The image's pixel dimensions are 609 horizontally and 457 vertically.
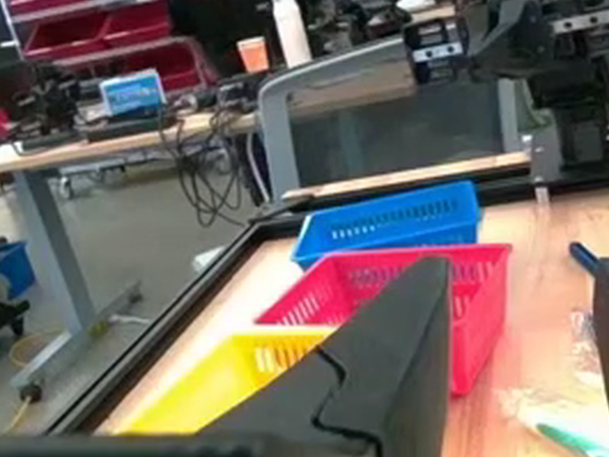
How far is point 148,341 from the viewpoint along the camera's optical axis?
63.3cm

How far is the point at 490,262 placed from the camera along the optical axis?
1.682 feet

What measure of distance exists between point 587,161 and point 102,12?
4.765m

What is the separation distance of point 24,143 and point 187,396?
2.230m

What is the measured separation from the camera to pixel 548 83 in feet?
2.261

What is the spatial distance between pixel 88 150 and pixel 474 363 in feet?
6.652

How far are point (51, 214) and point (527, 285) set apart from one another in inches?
102.85

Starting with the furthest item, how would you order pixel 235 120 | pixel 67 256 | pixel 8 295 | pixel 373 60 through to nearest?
pixel 8 295 → pixel 67 256 → pixel 235 120 → pixel 373 60

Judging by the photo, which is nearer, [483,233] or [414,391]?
[414,391]

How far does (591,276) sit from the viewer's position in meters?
0.545

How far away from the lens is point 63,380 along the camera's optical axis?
282.8 centimetres

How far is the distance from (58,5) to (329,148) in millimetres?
4412

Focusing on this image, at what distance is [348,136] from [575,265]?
0.623 metres

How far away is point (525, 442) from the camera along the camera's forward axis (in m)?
0.394

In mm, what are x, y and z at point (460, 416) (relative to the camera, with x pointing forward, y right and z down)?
(434, 92, 110)

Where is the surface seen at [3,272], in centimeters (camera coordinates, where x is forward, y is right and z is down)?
(343.6, -122.0, 17.1)

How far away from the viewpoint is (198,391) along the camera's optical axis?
1.535ft

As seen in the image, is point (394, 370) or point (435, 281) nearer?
point (394, 370)

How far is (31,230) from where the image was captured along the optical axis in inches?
116.26

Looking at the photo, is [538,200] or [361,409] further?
[538,200]

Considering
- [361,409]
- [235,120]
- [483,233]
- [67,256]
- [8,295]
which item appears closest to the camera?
[361,409]

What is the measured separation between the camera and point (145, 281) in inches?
133.21

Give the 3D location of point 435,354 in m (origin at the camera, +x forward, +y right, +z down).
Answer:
(0.089, 0.016, 0.015)
